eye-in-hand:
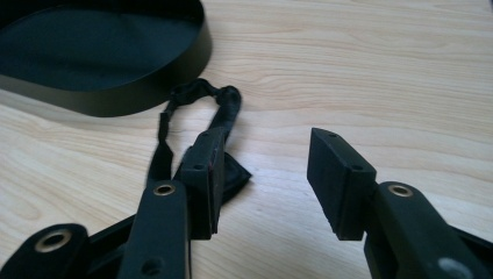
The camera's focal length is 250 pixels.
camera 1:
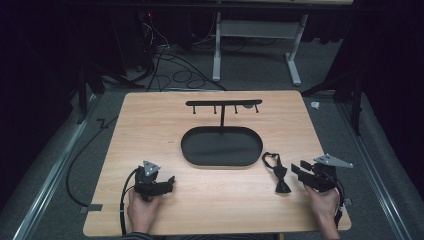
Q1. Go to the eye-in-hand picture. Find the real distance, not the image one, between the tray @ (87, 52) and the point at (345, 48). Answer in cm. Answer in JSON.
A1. {"result_cm": 25.4}

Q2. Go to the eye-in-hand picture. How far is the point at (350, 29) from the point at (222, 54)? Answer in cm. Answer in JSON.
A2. {"result_cm": 12.1}

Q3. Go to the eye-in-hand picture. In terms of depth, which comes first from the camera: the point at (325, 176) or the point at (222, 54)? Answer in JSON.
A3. {"result": "point at (325, 176)"}

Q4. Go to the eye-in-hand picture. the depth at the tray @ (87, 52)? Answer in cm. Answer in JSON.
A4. {"result_cm": 26.0}

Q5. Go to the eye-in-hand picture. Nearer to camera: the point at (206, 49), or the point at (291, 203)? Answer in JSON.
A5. {"result": "point at (291, 203)"}

